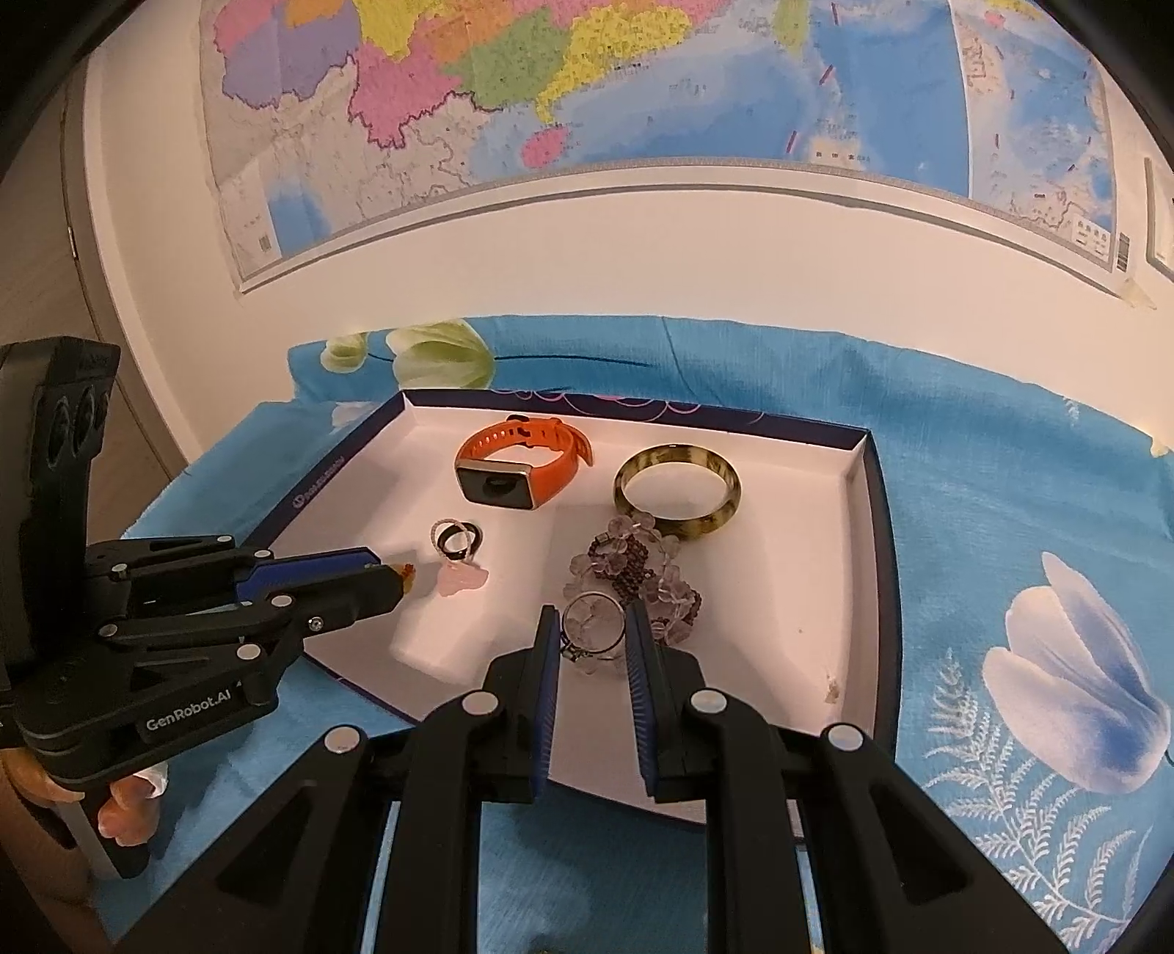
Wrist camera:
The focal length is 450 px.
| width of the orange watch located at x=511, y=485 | 0.07 m |
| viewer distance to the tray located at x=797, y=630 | 0.16 m |
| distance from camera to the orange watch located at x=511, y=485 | 0.22 m |
